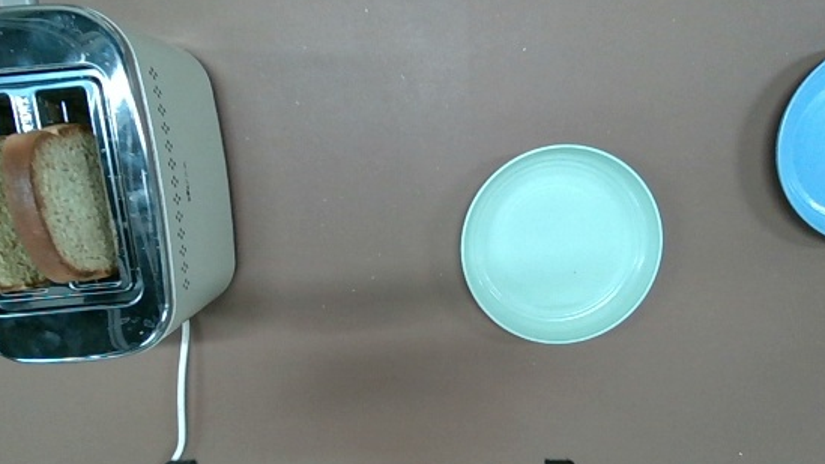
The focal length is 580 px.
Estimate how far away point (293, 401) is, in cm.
62.3
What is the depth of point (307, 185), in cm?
58.3
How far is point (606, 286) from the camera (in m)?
0.596
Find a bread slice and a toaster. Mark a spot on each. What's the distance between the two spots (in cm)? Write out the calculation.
Bread slice: at (56, 198), depth ≈ 37.4 cm
Toaster: at (20, 65), depth ≈ 38.5 cm
Difference in the image plane ≈ 9.5 cm
Depth difference = 38.5 - 37.4 = 1.1 cm
Total distance = √(difference in the image plane² + depth difference²) = √(9.5² + 1.1²) = 9.6 cm
